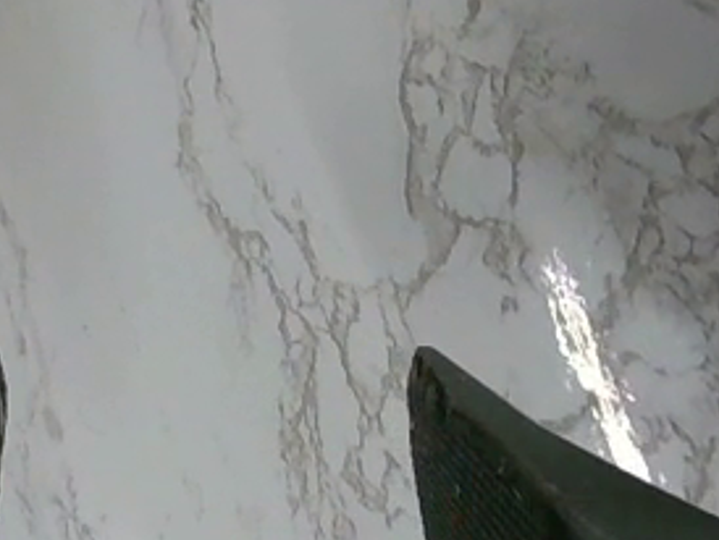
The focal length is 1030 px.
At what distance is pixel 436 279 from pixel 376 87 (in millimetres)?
38

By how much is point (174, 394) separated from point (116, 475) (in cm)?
5.8

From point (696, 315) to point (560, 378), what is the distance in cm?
3.0

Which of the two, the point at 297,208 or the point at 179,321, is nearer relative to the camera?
the point at 297,208

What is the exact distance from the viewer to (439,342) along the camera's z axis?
0.203 metres

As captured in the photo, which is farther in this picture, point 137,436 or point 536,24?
point 137,436

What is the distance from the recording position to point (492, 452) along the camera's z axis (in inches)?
4.19

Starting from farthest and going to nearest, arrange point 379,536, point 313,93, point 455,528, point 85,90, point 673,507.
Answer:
point 85,90, point 379,536, point 313,93, point 455,528, point 673,507

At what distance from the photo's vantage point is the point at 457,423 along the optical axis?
0.119 metres

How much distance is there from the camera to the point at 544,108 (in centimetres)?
17.1

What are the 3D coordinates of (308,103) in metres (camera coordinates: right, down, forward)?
(-0.011, -0.034, 0.212)

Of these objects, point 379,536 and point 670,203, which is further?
point 379,536

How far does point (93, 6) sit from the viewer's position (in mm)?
263

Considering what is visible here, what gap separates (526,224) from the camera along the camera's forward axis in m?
0.181

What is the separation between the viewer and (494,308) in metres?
0.191

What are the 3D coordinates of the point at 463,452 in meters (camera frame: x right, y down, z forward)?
(0.011, 0.020, 0.116)

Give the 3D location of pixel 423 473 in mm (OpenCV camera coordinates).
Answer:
(8, 27, 138)

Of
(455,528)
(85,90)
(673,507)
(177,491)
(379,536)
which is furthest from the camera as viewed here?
(177,491)

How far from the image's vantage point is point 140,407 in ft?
0.986

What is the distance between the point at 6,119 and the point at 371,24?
0.170 m

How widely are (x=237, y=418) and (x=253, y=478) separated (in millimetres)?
16

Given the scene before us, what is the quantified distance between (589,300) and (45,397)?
23.2cm

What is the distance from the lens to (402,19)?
0.188m
